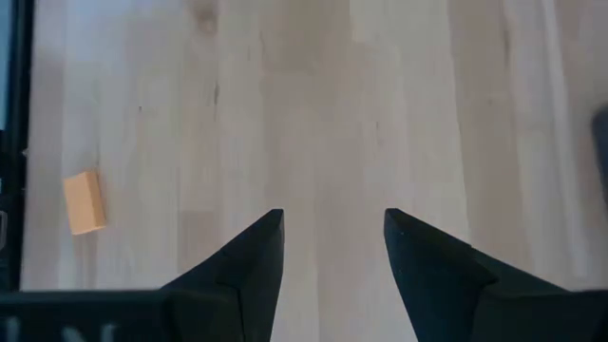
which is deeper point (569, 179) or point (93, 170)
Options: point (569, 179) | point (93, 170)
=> point (93, 170)
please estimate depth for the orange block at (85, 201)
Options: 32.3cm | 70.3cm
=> 32.3cm
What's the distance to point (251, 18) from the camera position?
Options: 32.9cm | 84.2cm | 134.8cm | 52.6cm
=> 32.9cm
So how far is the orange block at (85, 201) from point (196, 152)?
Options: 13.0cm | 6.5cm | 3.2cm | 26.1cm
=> 13.0cm
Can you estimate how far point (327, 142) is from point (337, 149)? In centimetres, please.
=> 1.3cm
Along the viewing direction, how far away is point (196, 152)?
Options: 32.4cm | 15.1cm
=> 32.4cm
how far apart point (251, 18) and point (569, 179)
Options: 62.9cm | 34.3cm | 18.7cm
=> 34.3cm
